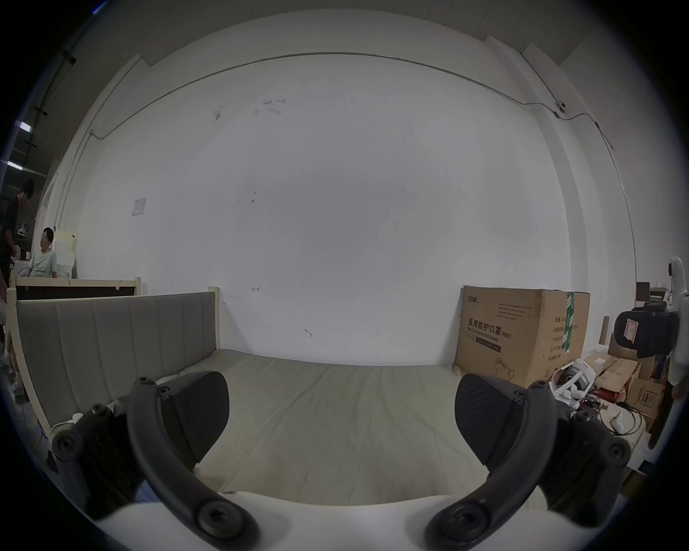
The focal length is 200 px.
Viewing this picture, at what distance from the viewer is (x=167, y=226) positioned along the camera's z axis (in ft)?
3.707

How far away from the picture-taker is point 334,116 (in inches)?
46.17

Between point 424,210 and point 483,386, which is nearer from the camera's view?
point 483,386

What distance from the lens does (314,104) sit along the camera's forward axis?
1.179m

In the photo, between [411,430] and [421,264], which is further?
[421,264]

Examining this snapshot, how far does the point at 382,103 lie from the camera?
117.6 centimetres

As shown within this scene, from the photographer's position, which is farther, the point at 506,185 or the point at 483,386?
the point at 506,185

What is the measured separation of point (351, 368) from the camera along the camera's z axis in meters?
1.036

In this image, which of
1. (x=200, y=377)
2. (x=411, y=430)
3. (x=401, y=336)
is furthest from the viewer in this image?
(x=401, y=336)

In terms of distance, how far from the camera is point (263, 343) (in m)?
1.128

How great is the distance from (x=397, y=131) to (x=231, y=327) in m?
1.717

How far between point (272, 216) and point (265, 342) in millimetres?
757

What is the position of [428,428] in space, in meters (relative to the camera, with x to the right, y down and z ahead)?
(0.278, 0.504, 0.515)

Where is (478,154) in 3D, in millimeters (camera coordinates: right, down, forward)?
(1026, -936, 1154)

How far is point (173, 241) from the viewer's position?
112.9 centimetres

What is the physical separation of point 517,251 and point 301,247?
151.9cm

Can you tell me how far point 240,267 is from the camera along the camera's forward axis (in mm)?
1142

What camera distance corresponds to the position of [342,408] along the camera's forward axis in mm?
657

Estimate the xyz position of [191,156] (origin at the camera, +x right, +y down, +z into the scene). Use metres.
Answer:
(-1.235, -0.968, 1.144)

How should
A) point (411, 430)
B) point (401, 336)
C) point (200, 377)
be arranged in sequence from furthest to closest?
point (401, 336), point (411, 430), point (200, 377)

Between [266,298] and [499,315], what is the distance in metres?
1.245

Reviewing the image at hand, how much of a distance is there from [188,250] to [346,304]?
1141mm

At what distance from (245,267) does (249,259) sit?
57 millimetres
